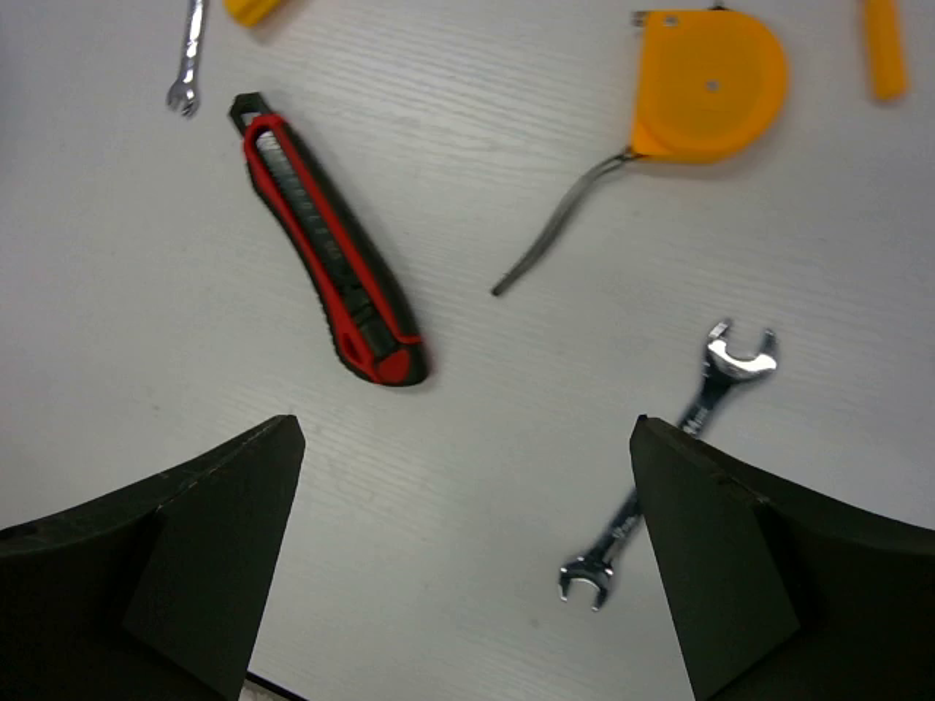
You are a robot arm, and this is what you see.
If the small wrench @ (183, 94) stays put and the silver wrench @ (725, 371) is nudged sideways toward it, is the silver wrench @ (725, 371) nudged right or left?
[A] right
[B] left
B
Nudging the silver wrench @ (725, 371) sideways with fingers on its right side in the camera's view: away from the gripper or toward the gripper?
[A] away from the gripper
[B] toward the gripper
B
If a pan meant to centre the small wrench @ (183, 94) went the wrong way, which edge of the view would the small wrench @ (183, 94) drift toward, right or left?
[A] right
[B] left
B
